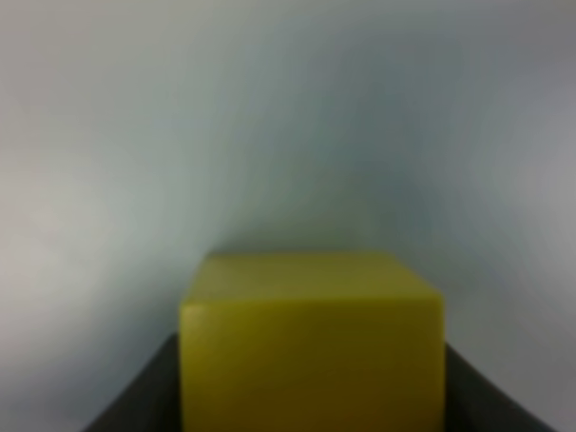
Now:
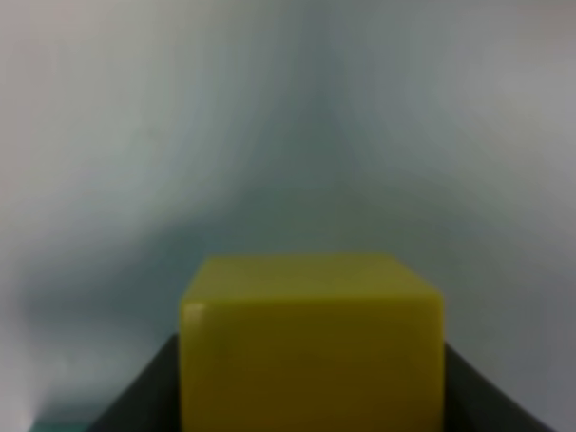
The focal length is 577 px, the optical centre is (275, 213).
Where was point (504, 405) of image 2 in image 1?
on the gripper
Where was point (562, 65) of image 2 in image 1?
out of view
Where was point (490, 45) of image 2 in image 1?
out of view
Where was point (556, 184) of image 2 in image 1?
out of view
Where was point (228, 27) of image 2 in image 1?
out of view
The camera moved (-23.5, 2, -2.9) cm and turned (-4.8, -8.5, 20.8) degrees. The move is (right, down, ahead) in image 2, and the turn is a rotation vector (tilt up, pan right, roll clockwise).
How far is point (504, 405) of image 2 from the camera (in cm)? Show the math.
Same point in image 1: it moves with the camera, so can't triangulate
Depth by eye ≈ 10.4 cm
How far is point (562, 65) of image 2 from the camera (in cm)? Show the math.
Same point in image 1: out of view, so can't triangulate
Depth by eye ≈ 15.1 cm
